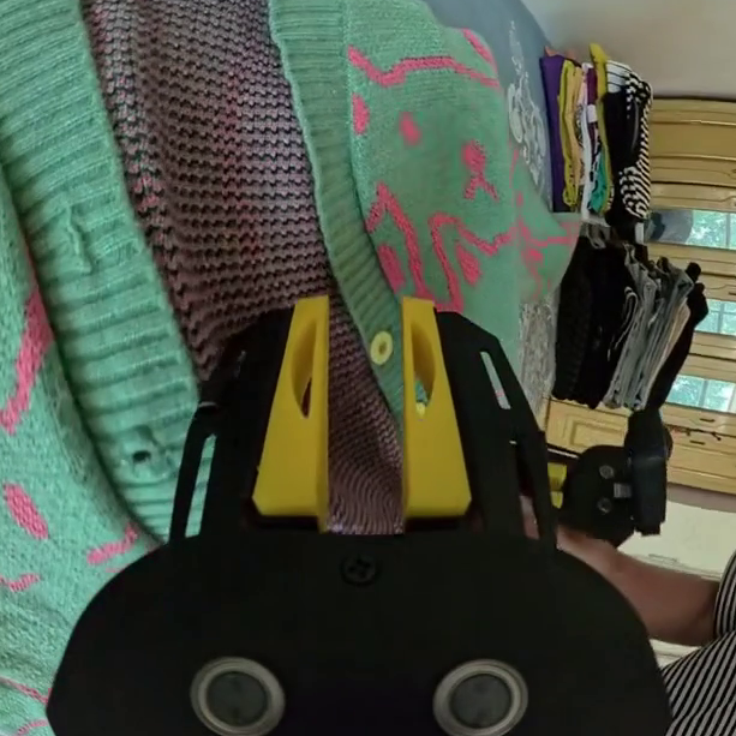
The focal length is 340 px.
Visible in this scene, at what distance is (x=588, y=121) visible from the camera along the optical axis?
53.1cm

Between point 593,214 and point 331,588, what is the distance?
2.869 feet

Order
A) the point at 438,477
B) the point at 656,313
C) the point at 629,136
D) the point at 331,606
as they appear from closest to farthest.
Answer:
the point at 331,606 < the point at 438,477 < the point at 629,136 < the point at 656,313

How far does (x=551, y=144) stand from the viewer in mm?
597

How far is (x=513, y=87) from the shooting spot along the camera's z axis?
15.34 inches

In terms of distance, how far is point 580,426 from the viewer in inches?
69.97

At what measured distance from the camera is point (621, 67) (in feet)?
1.369

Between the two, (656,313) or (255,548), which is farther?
(656,313)

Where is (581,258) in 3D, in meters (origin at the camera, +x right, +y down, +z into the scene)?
(0.588, -0.278, 0.778)

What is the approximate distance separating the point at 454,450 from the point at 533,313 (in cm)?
62.2

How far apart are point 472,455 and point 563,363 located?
0.935 m

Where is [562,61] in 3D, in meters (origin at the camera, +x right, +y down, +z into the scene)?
(0.467, -0.683, 0.487)

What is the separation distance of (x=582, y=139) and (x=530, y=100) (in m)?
0.206

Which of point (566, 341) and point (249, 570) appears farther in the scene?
point (566, 341)

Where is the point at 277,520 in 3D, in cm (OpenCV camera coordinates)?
(-1.9, 3.2, 6.6)

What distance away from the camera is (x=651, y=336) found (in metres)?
0.689

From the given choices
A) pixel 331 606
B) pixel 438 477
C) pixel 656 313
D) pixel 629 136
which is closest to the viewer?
pixel 331 606

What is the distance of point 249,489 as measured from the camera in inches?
2.68

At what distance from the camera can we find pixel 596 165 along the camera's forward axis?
56.9 cm

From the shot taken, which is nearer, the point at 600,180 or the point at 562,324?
the point at 600,180

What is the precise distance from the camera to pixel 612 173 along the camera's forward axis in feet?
1.805

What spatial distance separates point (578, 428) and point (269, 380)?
2.155 metres

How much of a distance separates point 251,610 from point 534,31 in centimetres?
102.6
